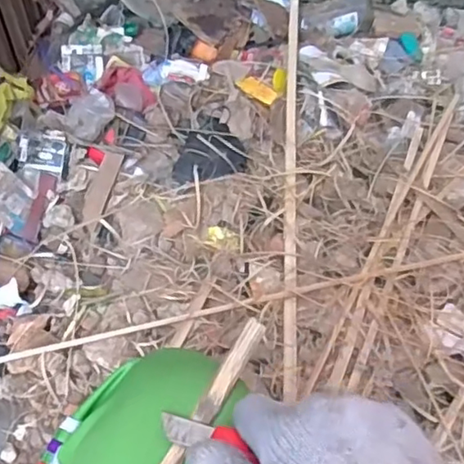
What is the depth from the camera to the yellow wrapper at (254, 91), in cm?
111.1
